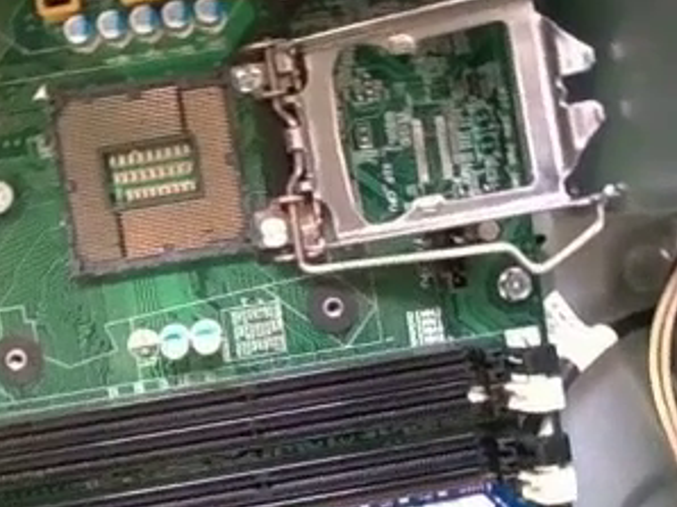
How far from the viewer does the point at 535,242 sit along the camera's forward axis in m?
0.232

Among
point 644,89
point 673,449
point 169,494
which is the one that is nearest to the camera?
point 644,89

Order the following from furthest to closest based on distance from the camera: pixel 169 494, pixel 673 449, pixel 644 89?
pixel 673 449
pixel 169 494
pixel 644 89

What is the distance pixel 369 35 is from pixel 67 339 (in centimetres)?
9.7

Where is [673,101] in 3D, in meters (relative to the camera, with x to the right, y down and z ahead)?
(0.059, -0.027, 0.171)

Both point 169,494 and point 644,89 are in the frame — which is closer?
point 644,89

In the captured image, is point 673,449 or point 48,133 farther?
point 673,449

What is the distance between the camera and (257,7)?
0.210 metres

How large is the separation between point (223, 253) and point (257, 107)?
3.5 cm

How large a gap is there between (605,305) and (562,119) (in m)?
0.060

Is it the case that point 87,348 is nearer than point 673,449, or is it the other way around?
point 87,348

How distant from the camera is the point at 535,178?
0.650 ft

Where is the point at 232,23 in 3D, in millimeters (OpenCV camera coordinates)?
(-25, -53, 209)

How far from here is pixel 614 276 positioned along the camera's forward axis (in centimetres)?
23.5

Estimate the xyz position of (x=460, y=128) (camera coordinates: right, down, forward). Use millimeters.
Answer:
(28, -29, 218)

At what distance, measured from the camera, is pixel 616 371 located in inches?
9.26

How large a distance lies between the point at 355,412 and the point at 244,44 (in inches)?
3.51

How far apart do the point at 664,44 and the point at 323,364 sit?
0.097m

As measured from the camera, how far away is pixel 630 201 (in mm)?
192

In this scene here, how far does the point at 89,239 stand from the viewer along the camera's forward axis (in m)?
0.202

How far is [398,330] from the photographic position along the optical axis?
0.710 feet

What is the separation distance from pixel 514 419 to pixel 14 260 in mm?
121

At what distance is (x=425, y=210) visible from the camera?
0.661 ft
